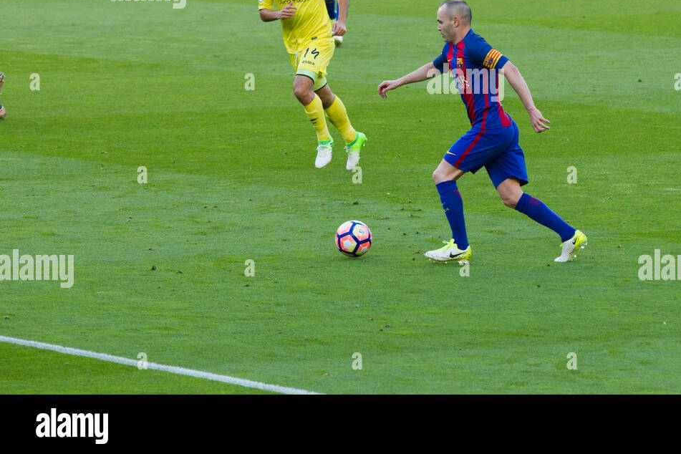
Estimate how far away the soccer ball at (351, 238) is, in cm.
950.8
